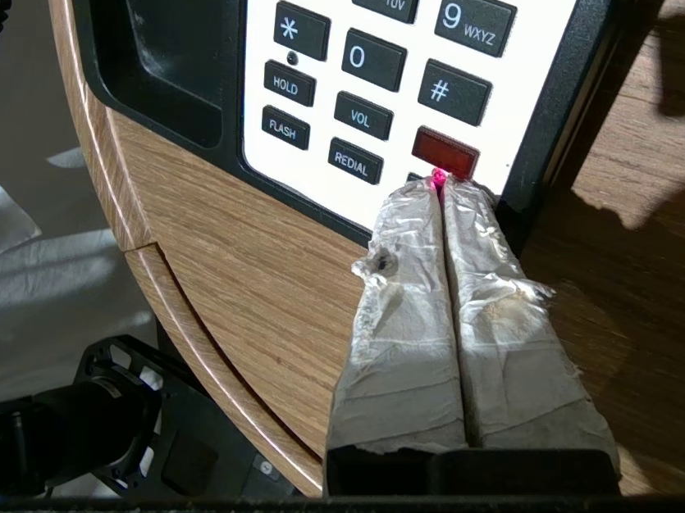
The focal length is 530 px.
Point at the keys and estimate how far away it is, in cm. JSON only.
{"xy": [374, 54], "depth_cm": 11.0}
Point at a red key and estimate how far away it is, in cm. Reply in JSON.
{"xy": [446, 152], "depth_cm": 11.3}
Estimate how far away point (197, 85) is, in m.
0.158
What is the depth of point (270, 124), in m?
0.134
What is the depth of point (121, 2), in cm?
15.5
